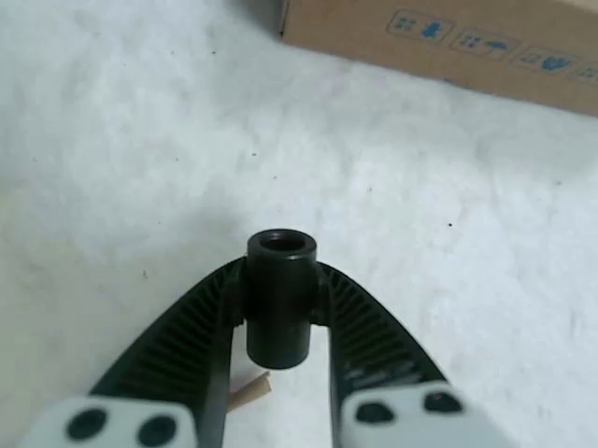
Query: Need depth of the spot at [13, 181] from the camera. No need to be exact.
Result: 13 cm
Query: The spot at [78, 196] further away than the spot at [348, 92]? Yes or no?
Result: no
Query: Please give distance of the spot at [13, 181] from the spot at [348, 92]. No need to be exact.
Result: 12 cm
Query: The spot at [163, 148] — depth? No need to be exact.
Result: 14 cm
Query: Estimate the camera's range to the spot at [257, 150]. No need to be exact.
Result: 15 cm
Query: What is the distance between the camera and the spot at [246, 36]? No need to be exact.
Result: 15 cm
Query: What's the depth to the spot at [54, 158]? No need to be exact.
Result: 14 cm
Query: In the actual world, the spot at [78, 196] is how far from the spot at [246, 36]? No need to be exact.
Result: 8 cm
